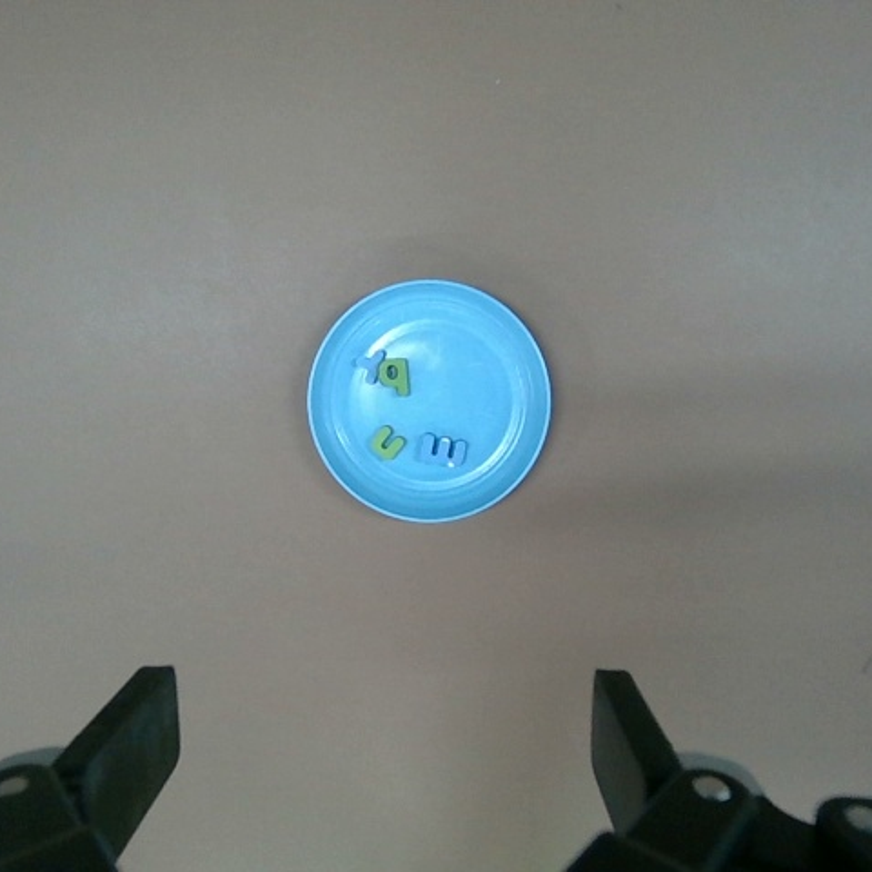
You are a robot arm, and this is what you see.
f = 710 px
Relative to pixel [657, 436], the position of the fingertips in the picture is lower.
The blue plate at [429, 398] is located 45 centimeters from the end effector's fingertips.
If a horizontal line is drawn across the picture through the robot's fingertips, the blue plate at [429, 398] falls above it.
